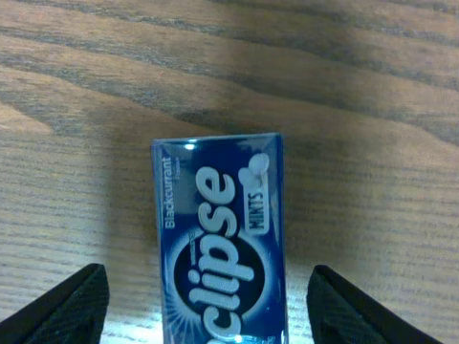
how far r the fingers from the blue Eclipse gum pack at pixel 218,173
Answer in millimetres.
35 millimetres
